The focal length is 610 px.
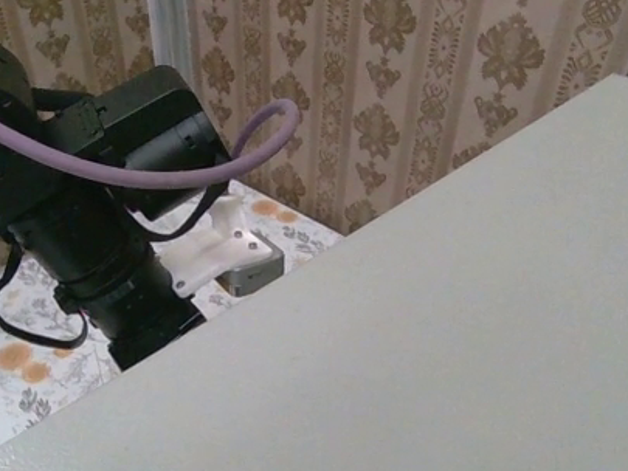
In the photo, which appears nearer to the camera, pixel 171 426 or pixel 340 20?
pixel 171 426

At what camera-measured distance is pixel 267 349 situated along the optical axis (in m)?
0.214

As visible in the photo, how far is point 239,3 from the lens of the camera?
820mm

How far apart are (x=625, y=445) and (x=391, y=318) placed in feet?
0.282

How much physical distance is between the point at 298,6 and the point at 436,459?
67.5cm

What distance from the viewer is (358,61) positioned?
0.737 meters

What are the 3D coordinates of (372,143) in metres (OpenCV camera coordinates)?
(0.073, -0.115, 0.777)

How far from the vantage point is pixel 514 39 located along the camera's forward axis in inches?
23.89

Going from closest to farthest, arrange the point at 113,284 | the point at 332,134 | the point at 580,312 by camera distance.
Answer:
the point at 580,312
the point at 113,284
the point at 332,134

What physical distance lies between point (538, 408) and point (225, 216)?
10.02 inches

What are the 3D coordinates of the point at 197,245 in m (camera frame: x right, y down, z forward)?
(-0.077, 0.007, 0.396)

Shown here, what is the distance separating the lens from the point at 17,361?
2.112 ft

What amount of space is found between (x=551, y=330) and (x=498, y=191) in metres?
0.094

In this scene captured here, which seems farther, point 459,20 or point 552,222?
point 459,20

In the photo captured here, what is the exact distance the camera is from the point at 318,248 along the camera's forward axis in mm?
828

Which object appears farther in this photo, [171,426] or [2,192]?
[2,192]

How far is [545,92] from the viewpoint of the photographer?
0.610 m

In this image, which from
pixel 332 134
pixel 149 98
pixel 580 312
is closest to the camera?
pixel 580 312

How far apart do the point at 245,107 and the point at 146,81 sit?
0.594m

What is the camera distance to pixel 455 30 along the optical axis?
25.26 inches

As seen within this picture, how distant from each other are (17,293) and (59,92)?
48.7 cm

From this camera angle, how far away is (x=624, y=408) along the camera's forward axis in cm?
20.2

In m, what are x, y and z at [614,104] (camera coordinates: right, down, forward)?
(0.182, -0.079, 0.385)
